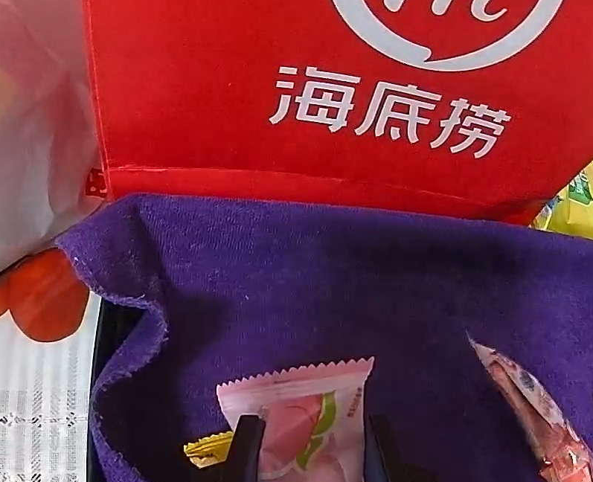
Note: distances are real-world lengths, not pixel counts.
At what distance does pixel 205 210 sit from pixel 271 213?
1.12 inches

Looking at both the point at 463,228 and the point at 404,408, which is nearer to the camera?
the point at 404,408

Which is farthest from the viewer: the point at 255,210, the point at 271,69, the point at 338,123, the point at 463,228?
the point at 463,228

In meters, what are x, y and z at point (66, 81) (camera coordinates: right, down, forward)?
(-0.109, -0.080, 0.192)

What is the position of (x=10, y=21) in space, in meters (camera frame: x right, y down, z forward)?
(-0.117, -0.096, 0.147)

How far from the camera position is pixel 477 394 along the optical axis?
19.6 cm

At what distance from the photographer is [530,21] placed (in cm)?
13.5

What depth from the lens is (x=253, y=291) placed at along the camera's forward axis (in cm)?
20.5

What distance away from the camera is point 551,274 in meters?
0.240

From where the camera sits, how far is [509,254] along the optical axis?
9.00 inches

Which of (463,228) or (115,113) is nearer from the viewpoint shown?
(115,113)

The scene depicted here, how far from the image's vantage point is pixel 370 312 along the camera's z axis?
21.1cm

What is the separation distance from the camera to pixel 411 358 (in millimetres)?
201

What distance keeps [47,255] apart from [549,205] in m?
0.277

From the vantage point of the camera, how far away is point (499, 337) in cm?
21.8

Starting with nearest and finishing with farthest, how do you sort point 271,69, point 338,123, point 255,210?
point 271,69
point 338,123
point 255,210

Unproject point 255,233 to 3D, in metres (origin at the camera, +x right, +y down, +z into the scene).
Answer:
(-0.018, -0.004, 0.199)

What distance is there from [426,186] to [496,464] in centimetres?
13.2

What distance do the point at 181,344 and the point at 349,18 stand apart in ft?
0.460

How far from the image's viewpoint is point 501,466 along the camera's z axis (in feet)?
0.574

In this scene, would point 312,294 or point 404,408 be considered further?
point 312,294

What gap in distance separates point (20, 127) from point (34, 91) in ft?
0.059

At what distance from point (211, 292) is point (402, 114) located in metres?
0.111
